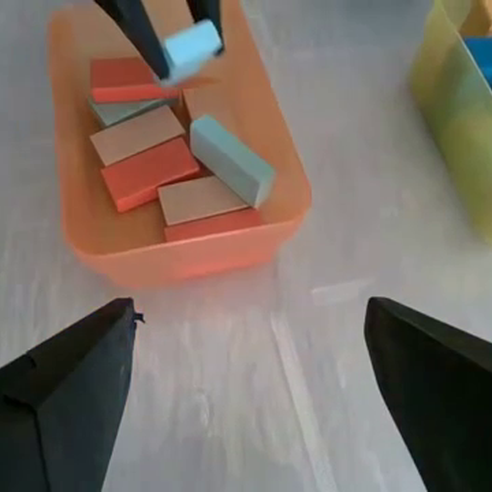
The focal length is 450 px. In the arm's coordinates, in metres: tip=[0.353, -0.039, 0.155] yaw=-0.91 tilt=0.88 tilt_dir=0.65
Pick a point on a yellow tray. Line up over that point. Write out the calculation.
Yellow tray: at (477, 192)
Spot straight below the gripper: (221, 419)
Offset right in the picture ~ 0.170 m
Offset up in the picture ~ 0.137 m
Picture right, in the arm's axes = (cos(yaw), sin(yaw)) = (cos(-0.91), sin(-0.91)) = (0.614, -0.790)
Picture up, in the arm's axes = (-sin(yaw), cos(yaw)) = (0.790, 0.614)
Move = offset right * picture right + offset up * picture up = 0.170 * (0.614, -0.790) + 0.137 * (0.790, 0.614) = (0.213, -0.050) m
Target = tip + move = (0.353, -0.039) + (0.213, -0.050) = (0.566, -0.089) m
Length of the move = sqrt(0.213**2 + (-0.050)**2) = 0.219 m
Lined up before the move (within 0.02 m)? 0.219 >= 0.02, so no
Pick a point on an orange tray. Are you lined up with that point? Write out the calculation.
Orange tray: at (176, 246)
Spot straight below the gripper: (221, 419)
Offset right in the picture ~ -0.023 m
Offset up in the picture ~ 0.070 m
Picture right, in the arm's axes = (cos(yaw), sin(yaw)) = (cos(-0.91), sin(-0.91)) = (0.614, -0.790)
Picture up, in the arm's axes = (-sin(yaw), cos(yaw)) = (0.790, 0.614)
Move = offset right * picture right + offset up * picture up = -0.023 * (0.614, -0.790) + 0.070 * (0.790, 0.614) = (0.041, 0.061) m
Target = tip + move = (0.353, -0.039) + (0.041, 0.061) = (0.394, 0.022) m
Length of the move = sqrt(0.041**2 + 0.061**2) = 0.073 m
Lined up (within 0.02 m)? 0.073 >= 0.02, so no
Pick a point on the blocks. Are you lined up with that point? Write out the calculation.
Blocks: at (164, 156)
Spot straight below the gripper: (221, 419)
Offset right in the picture ~ -0.036 m
Offset up in the picture ~ 0.160 m
Picture right, in the arm's axes = (cos(yaw), sin(yaw)) = (cos(-0.91), sin(-0.91)) = (0.614, -0.790)
Picture up, in the arm's axes = (-sin(yaw), cos(yaw)) = (0.790, 0.614)
Move = offset right * picture right + offset up * picture up = -0.036 * (0.614, -0.790) + 0.160 * (0.790, 0.614) = (0.104, 0.127) m
Target = tip + move = (0.353, -0.039) + (0.104, 0.127) = (0.457, 0.088) m
Length of the move = sqrt(0.104**2 + 0.127**2) = 0.164 m
Lined up (within 0.02 m)? 0.164 >= 0.02, so no
